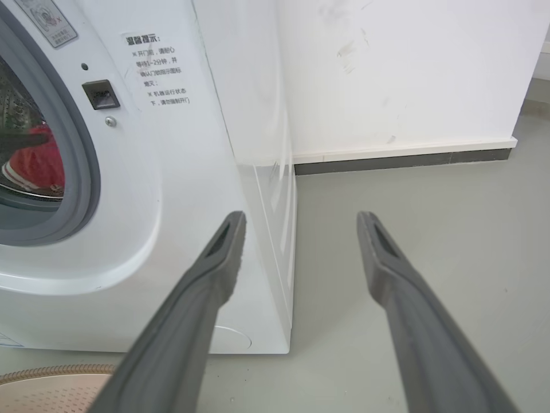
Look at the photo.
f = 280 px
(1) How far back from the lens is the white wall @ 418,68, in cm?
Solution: 70.0 cm.
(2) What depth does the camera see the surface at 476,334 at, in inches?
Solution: 18.7 in.
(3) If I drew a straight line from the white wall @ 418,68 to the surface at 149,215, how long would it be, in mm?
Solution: 740 mm.
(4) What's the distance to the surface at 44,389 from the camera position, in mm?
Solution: 421 mm.
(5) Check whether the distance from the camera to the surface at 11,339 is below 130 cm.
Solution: Yes.
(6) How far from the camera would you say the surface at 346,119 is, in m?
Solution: 0.813 m.
